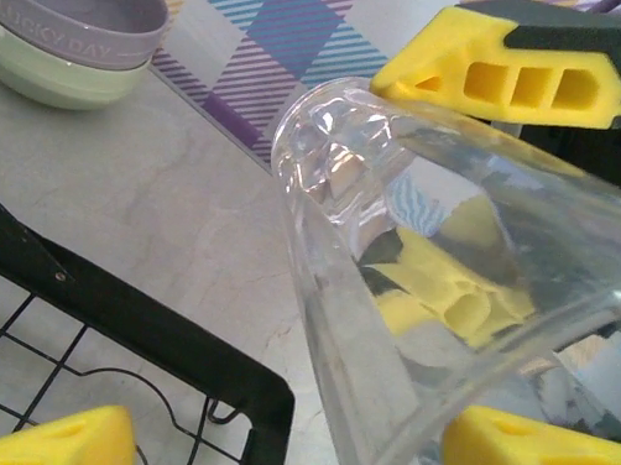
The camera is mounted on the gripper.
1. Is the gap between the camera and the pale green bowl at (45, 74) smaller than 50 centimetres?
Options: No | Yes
Yes
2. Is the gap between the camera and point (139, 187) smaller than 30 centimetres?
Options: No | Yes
No
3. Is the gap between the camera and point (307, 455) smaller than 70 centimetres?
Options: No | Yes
Yes
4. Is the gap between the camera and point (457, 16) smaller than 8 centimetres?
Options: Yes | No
No
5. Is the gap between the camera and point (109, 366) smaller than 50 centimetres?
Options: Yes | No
Yes
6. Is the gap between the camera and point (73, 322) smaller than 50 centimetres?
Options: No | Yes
Yes
